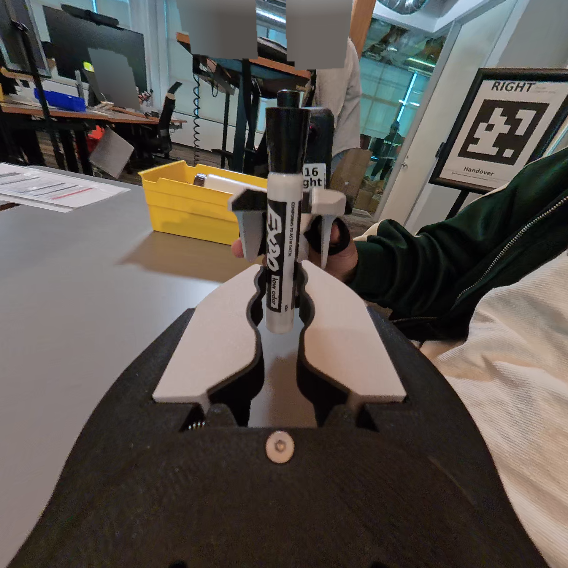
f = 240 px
1. How far off is the spot at pixel column 13, row 207 from whoever took this picture?
Approx. 42.1 cm.
2. Estimate the camera's range to the spot at pixel column 465, row 10.
Approx. 261.6 cm.
3. From this vantage point, how far off is the spot at pixel column 439, row 565?
Approx. 3.6 cm.
4. Camera-wise, the spot at pixel column 326, row 274 or the spot at pixel column 43, row 313, which is closer?
The spot at pixel column 326, row 274.
5. How far away does the spot at pixel column 32, row 502 sit from the point where this was shot?
Approx. 13.8 cm.
6. Depth of the spot at pixel column 438, row 364 from the viewer?
Approx. 29.8 cm.
